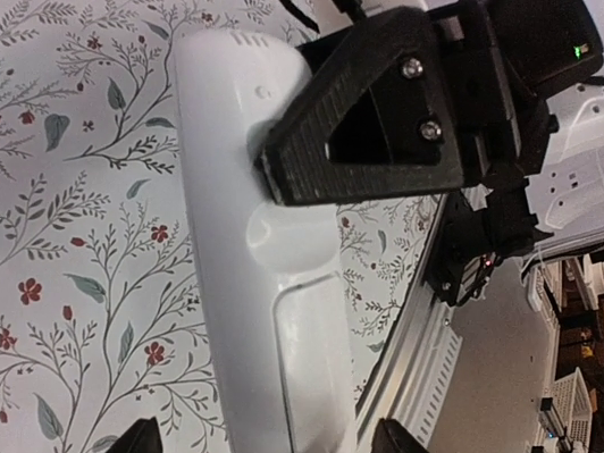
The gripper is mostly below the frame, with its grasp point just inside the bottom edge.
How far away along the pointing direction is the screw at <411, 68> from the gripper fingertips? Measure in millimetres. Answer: The screw at <411, 68>: 57 mm.
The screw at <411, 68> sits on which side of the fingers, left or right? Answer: Right for the screw at <411, 68>.
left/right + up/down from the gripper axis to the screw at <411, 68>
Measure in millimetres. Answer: You'd move 45 mm right and 91 mm up.
